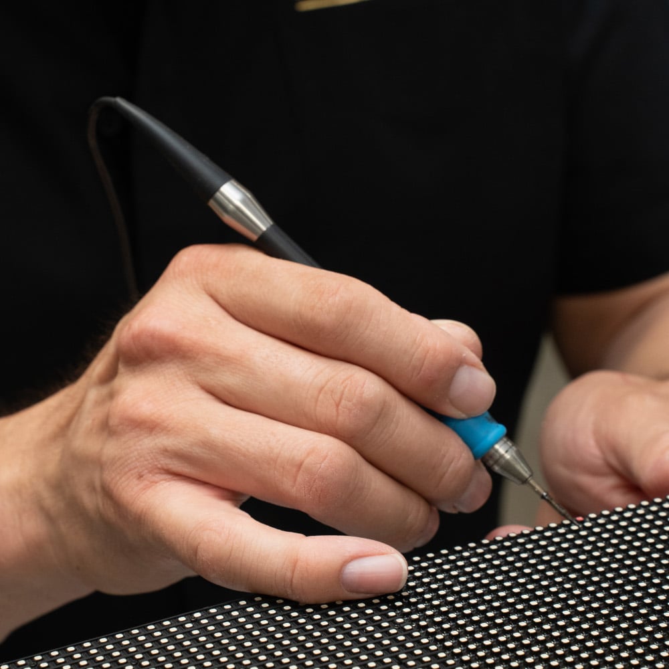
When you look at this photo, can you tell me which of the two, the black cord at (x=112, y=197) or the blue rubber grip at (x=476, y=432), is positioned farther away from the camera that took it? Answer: The black cord is the more distant one.
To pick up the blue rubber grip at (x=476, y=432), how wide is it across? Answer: 0.011 m
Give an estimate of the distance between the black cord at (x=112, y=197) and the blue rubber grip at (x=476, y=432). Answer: It comes to 0.144 m.
